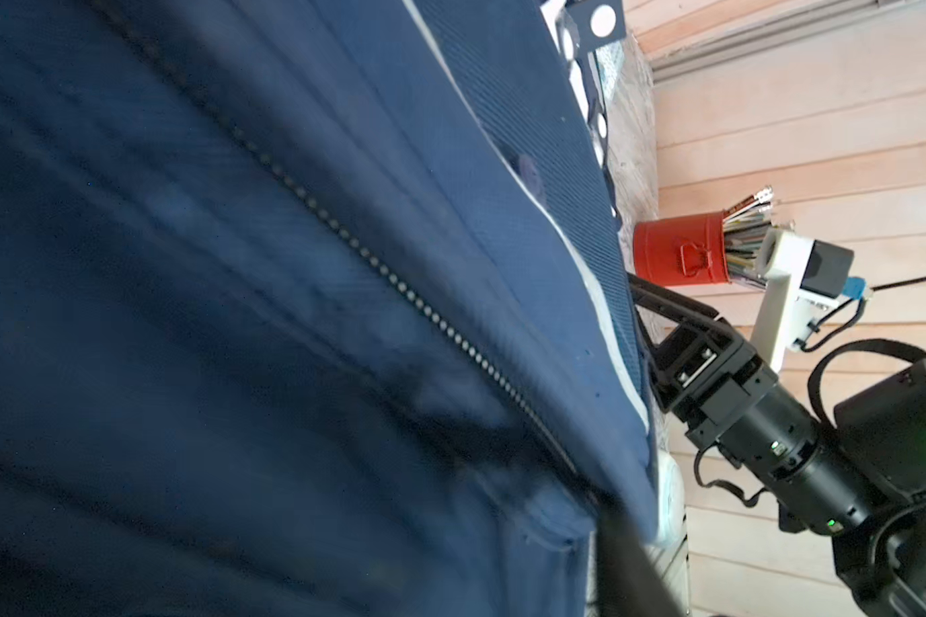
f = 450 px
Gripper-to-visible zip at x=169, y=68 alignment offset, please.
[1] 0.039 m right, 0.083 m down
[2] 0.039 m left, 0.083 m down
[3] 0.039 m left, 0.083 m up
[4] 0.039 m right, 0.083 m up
3
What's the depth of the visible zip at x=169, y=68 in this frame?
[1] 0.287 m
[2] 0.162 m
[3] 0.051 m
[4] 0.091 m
3
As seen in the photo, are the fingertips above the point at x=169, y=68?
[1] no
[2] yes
1
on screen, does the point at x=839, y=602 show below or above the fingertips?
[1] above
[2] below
2
